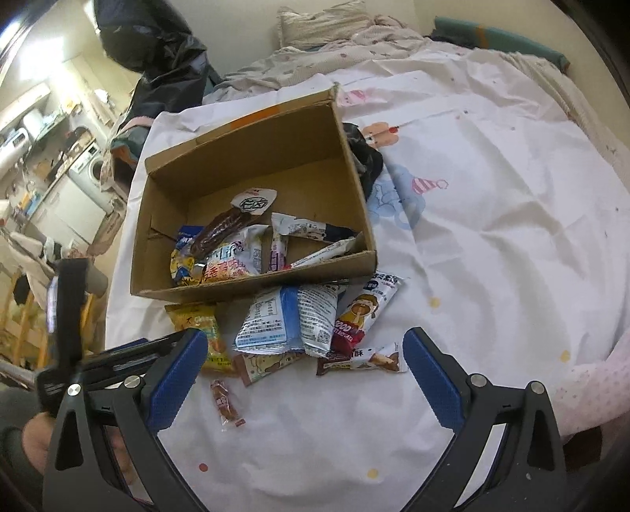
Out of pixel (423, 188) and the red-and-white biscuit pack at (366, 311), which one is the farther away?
Pixel (423, 188) is deeper.
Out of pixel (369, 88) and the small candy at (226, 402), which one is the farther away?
Pixel (369, 88) is deeper.
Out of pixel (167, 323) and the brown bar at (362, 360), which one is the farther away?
Pixel (167, 323) is deeper.
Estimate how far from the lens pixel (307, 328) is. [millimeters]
188 mm or so.
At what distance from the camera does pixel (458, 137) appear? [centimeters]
The camera is 29.3 cm from pixel (458, 137).
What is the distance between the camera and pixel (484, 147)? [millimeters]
258 mm or so.
